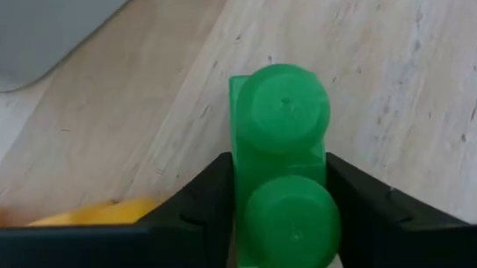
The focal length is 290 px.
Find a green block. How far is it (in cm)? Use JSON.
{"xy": [287, 216], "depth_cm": 7.3}
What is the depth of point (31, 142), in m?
0.109
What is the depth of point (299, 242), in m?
0.073
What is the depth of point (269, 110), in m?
0.080
